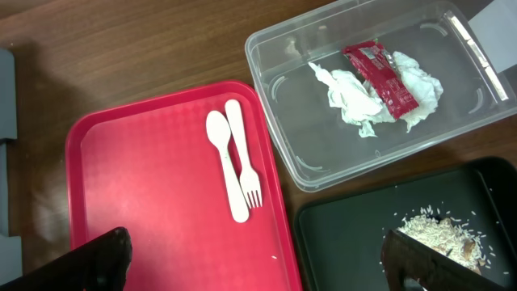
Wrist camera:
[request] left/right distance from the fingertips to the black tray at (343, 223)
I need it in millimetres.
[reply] Compared with the fingertips, the black tray at (343, 223) sits off to the side by 114 millimetres right.
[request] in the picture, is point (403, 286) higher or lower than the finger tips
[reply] In the picture, point (403, 286) appears lower than the finger tips.
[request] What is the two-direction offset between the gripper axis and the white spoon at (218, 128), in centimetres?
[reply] In the tool frame, pointing the fingers straight at the white spoon at (218, 128) calls for a shift of 5.7 centimetres left and 6.5 centimetres down.
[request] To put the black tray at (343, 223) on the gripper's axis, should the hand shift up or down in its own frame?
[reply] In the gripper's frame, the vertical direction toward the black tray at (343, 223) is down.
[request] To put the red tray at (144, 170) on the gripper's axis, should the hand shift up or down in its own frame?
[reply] To aim directly at the red tray at (144, 170), the end effector must shift, in its own frame, down.
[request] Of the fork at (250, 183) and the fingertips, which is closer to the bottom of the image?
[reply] The fingertips are closer to the bottom edge than the fork at (250, 183).
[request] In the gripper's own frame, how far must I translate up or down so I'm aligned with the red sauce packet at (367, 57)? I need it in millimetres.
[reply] The up/down move of the end effector in its own frame that lines it up with the red sauce packet at (367, 57) is 31 millimetres up.
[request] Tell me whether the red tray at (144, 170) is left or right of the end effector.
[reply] The side of the gripper that the red tray at (144, 170) is on is the left.
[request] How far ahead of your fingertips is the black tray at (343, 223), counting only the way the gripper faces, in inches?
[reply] The approach depth from the fingertips to the black tray at (343, 223) is about 7.9 inches.
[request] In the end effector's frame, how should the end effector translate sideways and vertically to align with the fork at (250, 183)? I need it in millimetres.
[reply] The in-plane displacement from the gripper axis to the fork at (250, 183) amounts to 9 millimetres left and 127 millimetres down.
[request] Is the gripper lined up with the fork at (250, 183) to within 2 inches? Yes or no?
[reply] No
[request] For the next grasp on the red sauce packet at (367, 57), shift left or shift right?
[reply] Relative to my fingers, the red sauce packet at (367, 57) is on my right.
